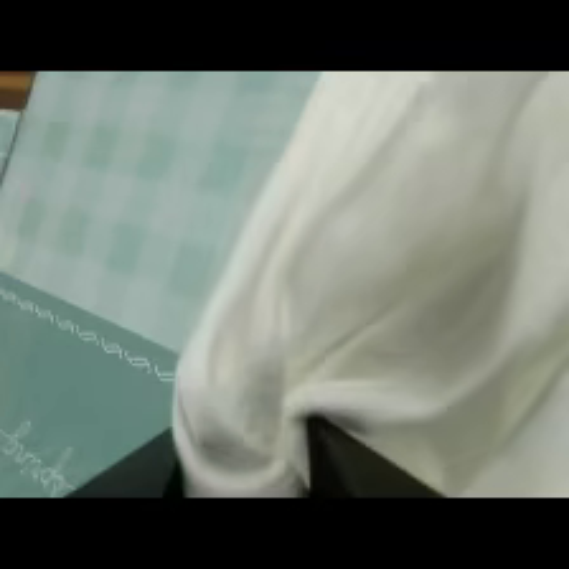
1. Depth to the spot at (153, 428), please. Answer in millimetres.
434 mm
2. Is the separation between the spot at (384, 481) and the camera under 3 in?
no
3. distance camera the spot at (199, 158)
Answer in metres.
0.460 m
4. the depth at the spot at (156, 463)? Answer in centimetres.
15.2 cm
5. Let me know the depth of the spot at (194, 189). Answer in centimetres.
45.8 cm
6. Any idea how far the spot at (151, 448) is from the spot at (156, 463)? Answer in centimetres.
0.9 cm
